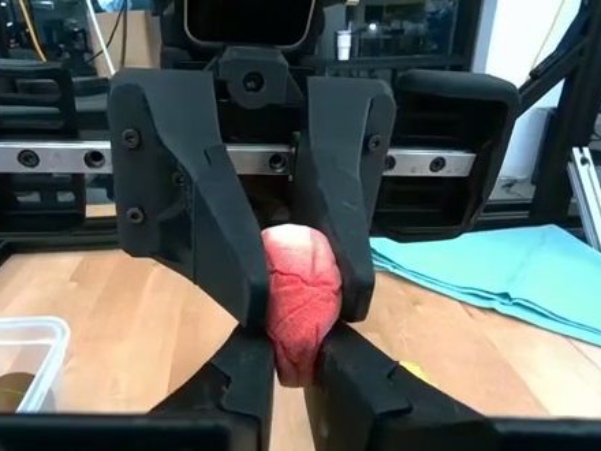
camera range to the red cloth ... 4 inches
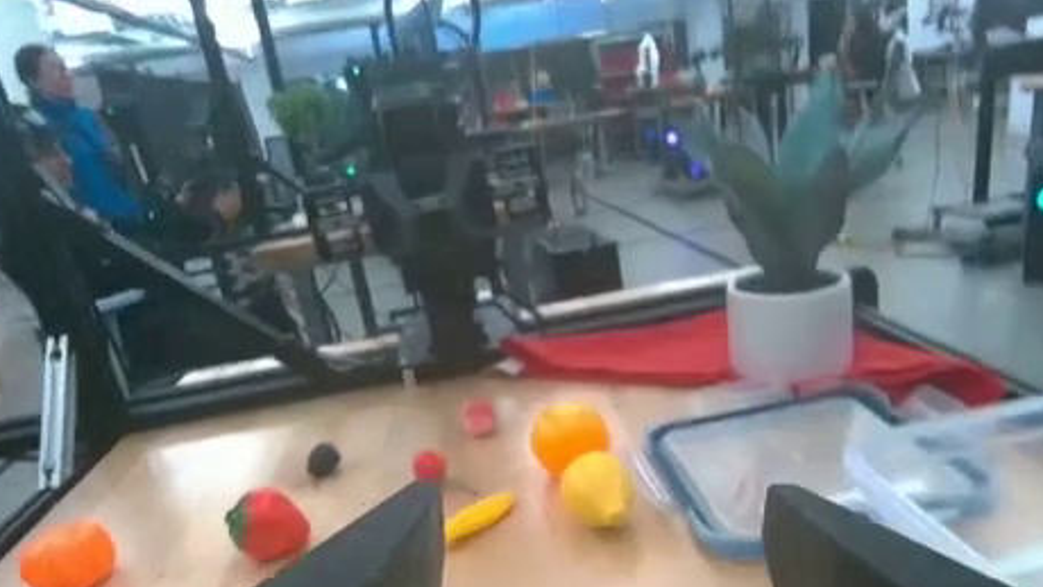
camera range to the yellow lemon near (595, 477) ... 17 inches
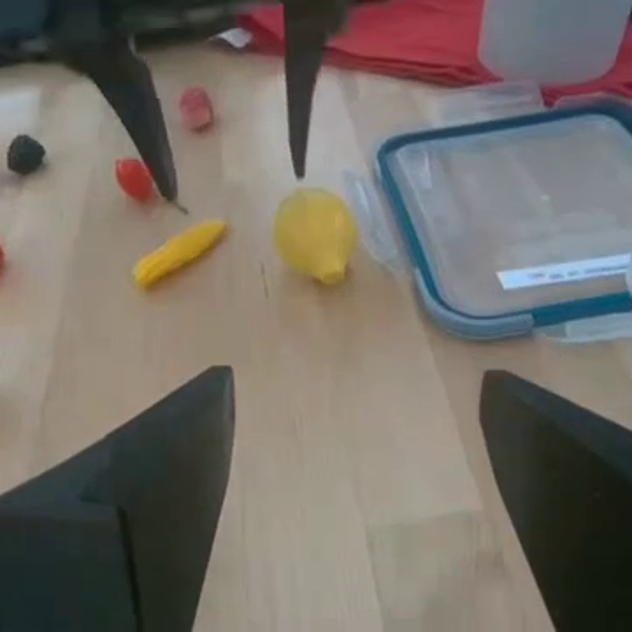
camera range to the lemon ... 11 inches
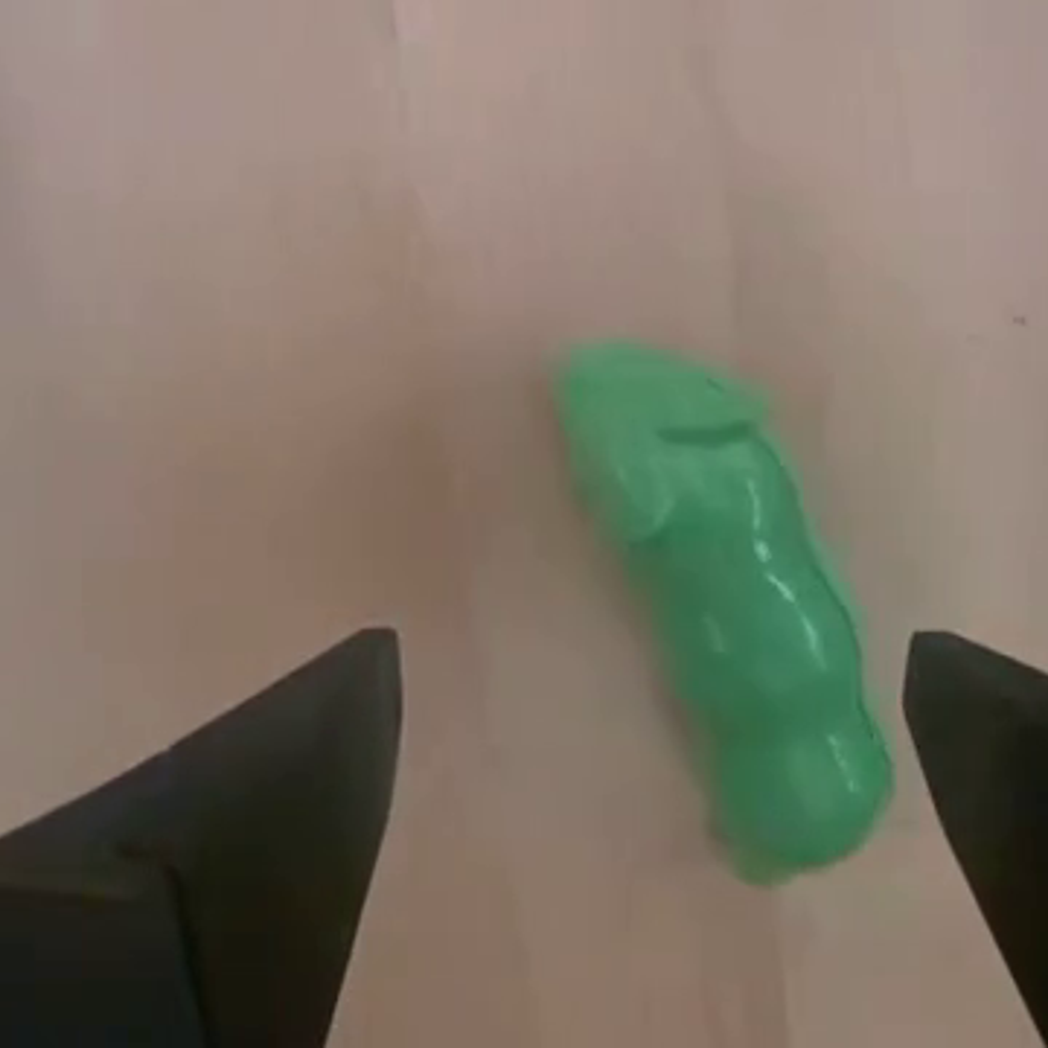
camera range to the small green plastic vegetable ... 5 inches
